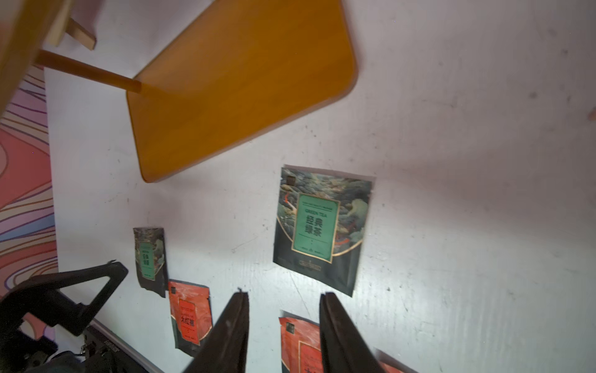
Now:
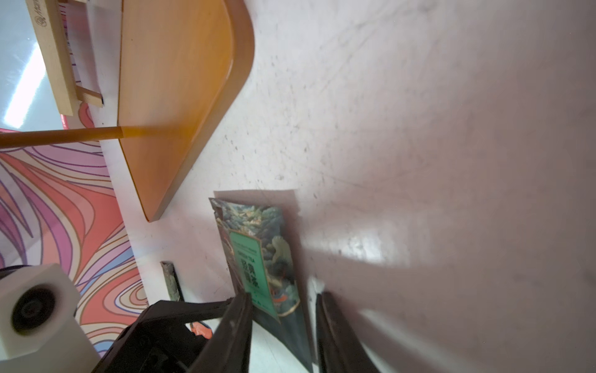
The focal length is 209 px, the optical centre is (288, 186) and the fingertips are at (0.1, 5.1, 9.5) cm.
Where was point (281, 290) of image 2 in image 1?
[345, 235]
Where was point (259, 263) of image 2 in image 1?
[332, 217]
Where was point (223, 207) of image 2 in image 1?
[299, 176]
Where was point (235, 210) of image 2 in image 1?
[319, 179]
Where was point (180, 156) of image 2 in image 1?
[246, 131]
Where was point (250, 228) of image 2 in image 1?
[327, 193]
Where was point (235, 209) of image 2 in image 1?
[319, 178]
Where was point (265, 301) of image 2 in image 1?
[322, 246]
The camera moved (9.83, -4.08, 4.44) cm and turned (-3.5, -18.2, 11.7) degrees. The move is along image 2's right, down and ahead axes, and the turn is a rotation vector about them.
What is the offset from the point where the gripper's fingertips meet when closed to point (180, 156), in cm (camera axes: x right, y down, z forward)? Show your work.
Match in image 1: (246, 131)
Lens distortion: small
Corrected for the turn = (246, 131) rotated by (3.5, 18.2, -11.7) degrees = (301, 121)
Disparity in x = 301 − 180 = 121 px
Pixels from centre = 301 − 288 = 13 px
Depth = (focal length × move right − pixels from centre × move ahead) ÷ disparity = (209 × 9.83 − 13 × 4.44) ÷ 121 = (2054.47 − 57.72) ÷ 121 = 1996.75 ÷ 121 = 16.5 cm
Right of the camera ≈ -8.5 cm
Down from the camera ≈ -2.2 cm
From the fingertips = (right, down, depth) − fingertips = (-8.5, -2.2, 16.5) − (0.1, 5.1, 9.5) = (-8.6, -7.3, 7.0) cm
Between the fingers? no
